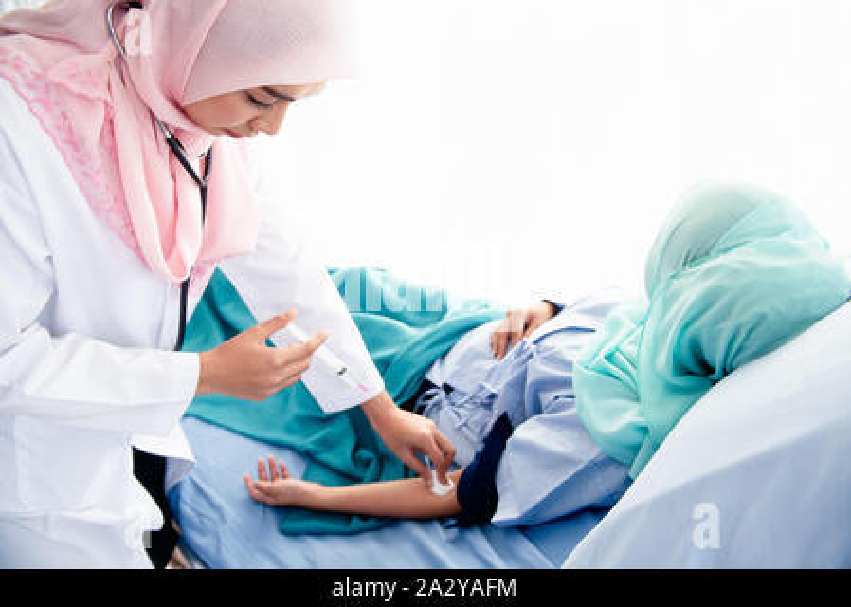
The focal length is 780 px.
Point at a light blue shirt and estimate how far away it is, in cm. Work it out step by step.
Location: (533, 412)
Edge pixels: (497, 321), (558, 516)
Apparent span = sqrt((558 - 497)^2 + (516 - 321)^2) = 204 px
Physical span ≈ 38.6 cm
Depth = focal length * physical span / apparent span = 780 * 38.6 / 204 = 147.6 cm
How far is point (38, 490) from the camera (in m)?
1.074
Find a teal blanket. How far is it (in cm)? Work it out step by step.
Location: (294, 408)
Edge pixels: (260, 439), (488, 302)
Apparent span = sqrt((488 - 260)^2 + (439 - 302)^2) = 266 px
Physical span ≈ 57.6 cm
Depth = focal length * physical span / apparent span = 780 * 57.6 / 266 = 168.9 cm
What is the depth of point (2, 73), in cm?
96.7
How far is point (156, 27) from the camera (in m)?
0.984
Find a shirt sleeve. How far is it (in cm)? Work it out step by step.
Location: (311, 306)
Edge pixels: (258, 190), (364, 401)
Apparent span = sqrt((364 - 258)^2 + (401 - 190)^2) = 236 px
Physical span ≈ 39.6 cm
Depth = focal length * physical span / apparent span = 780 * 39.6 / 236 = 130.9 cm
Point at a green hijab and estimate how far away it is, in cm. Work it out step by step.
Location: (704, 313)
Edge pixels: (590, 431), (798, 211)
Apparent span = sqrt((798 - 590)^2 + (431 - 211)^2) = 303 px
Physical span ≈ 46.7 cm
Depth = focal length * physical span / apparent span = 780 * 46.7 / 303 = 120.2 cm
